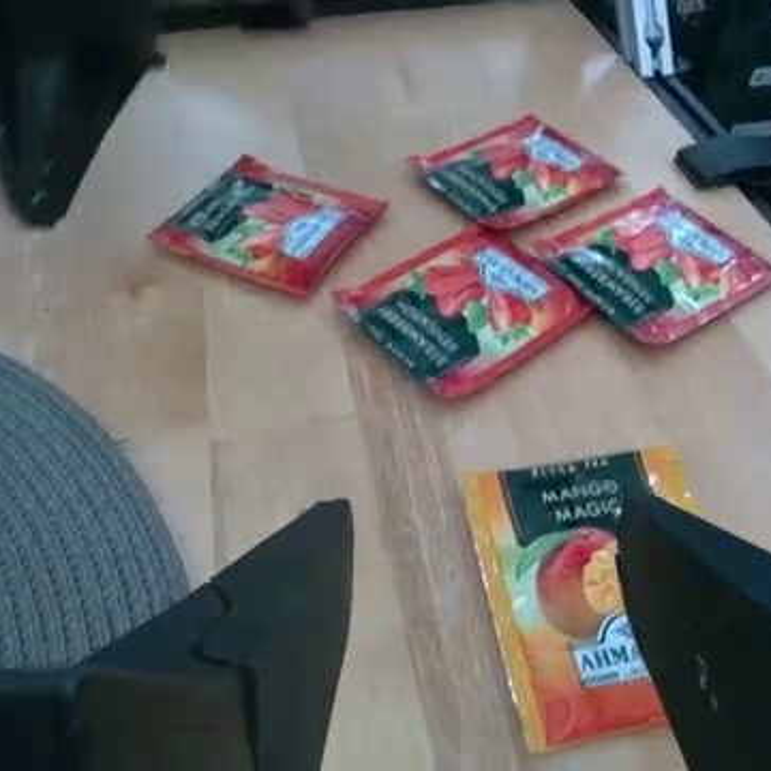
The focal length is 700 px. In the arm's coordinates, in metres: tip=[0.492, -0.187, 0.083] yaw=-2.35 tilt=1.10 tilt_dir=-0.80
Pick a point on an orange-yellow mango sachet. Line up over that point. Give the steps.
Orange-yellow mango sachet: pixel (575, 590)
Spot straight below the gripper: (451, 693)
Offset right in the picture: about 0.033 m
Offset up in the picture: about 0.025 m
Picture right, in the arm's axes = (cos(yaw), sin(yaw)) = (cos(-2.35), sin(-2.35)) = (-0.703, -0.711)
Picture up, in the arm's axes = (-sin(yaw), cos(yaw)) = (0.711, -0.703)
Move = offset right * picture right + offset up * picture up = 0.033 * (-0.703, -0.711) + 0.025 * (0.711, -0.703) = (-0.005, -0.041) m
Target = tip + move = (0.492, -0.187) + (-0.005, -0.041) = (0.487, -0.228) m
Length of the move = sqrt((-0.005)^2 + (-0.041)^2) = 0.041 m
Lined up before moving (within 0.02 m)? 0.041 >= 0.02, so no
